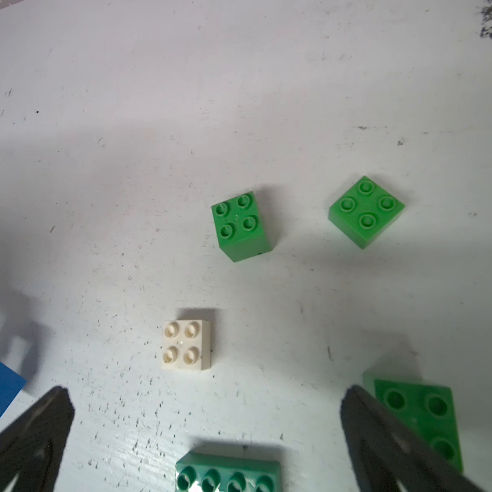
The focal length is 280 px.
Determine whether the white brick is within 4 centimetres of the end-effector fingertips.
no
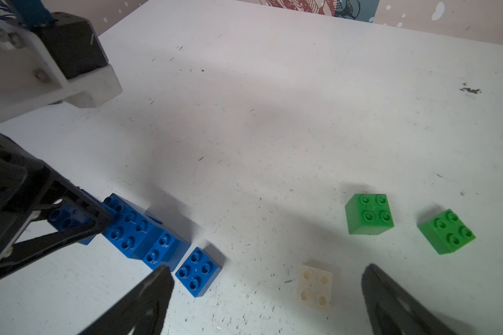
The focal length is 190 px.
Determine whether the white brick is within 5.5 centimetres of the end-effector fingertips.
no
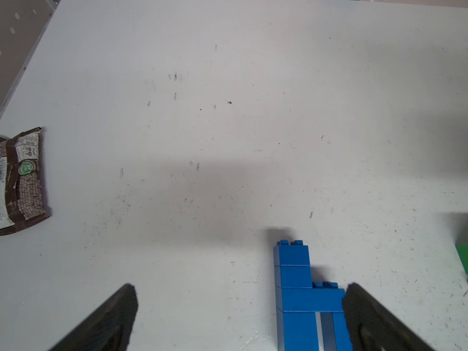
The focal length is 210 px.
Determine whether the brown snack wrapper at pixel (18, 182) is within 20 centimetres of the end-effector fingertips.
no
